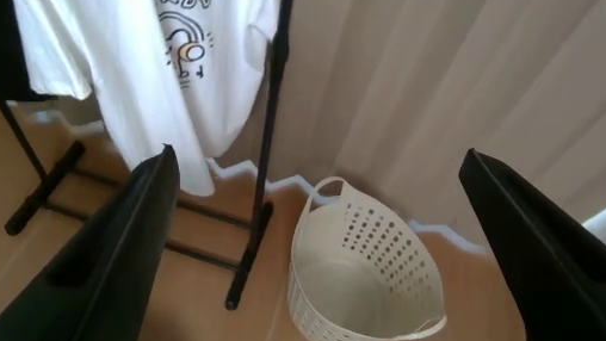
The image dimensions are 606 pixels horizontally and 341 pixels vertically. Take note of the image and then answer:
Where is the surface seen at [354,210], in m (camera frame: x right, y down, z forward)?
(0.164, 0.129, 1.231)

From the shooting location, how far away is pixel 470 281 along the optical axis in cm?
130.1

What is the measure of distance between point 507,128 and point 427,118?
20.2 cm

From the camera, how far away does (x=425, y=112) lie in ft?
3.46

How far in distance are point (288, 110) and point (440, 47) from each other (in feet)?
1.56

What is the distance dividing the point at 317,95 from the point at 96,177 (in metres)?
0.80

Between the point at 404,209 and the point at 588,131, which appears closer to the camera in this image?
the point at 588,131

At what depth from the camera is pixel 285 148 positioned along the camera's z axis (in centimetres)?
133.1

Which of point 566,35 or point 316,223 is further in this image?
point 316,223

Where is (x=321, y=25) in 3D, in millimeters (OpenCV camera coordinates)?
(44, -348, 939)

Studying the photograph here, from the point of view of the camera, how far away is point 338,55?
992 millimetres

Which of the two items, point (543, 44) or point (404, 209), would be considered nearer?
point (543, 44)

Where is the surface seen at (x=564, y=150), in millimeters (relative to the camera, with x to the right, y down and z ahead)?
(687, -51, 1022)

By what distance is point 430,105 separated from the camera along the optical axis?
103.4 cm

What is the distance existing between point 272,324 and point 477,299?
2.239ft

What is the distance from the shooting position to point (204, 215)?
130.0 cm

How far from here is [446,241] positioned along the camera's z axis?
139.6cm

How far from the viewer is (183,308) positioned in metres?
1.10

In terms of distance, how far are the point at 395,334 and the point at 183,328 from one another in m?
0.62

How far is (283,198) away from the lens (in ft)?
4.63

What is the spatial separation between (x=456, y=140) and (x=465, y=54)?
275 mm
